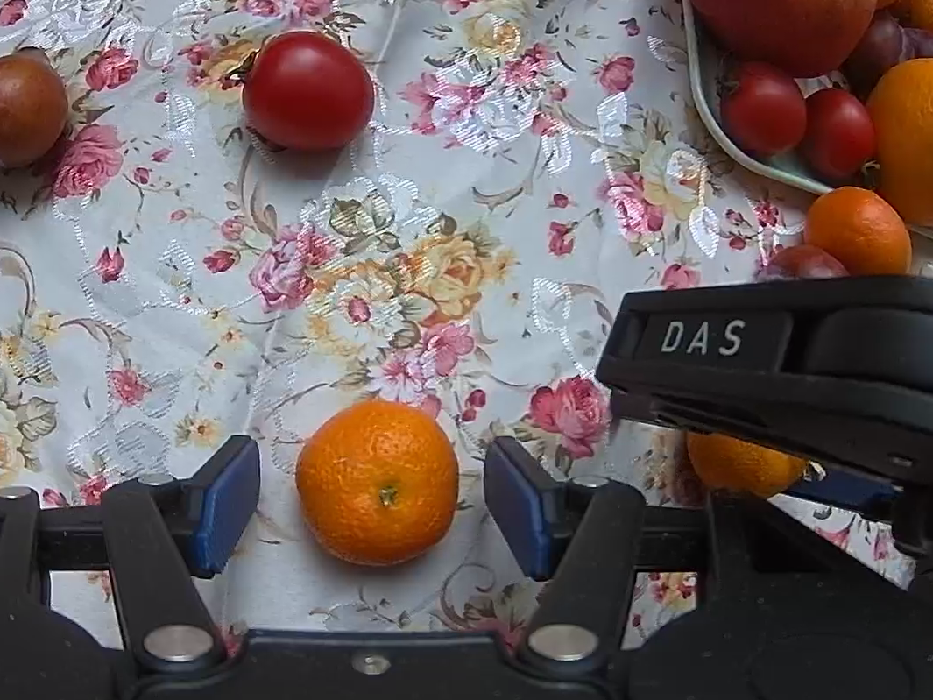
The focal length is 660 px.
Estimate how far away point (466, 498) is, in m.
0.17
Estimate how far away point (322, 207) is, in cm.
18.0
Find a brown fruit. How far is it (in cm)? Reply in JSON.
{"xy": [10, 109], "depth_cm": 15.0}
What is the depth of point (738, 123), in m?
0.19
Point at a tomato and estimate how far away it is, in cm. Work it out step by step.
Position in the image: (308, 90)
Opposite edges: (260, 139), (349, 50)
Size in pixels = √((349 − 260)² + (139 − 50)²) = 126 px
True size ≈ 3.4 cm
Depth = focal length × true size ÷ size in pixels = 660 × 3.4 ÷ 126 = 17.8 cm
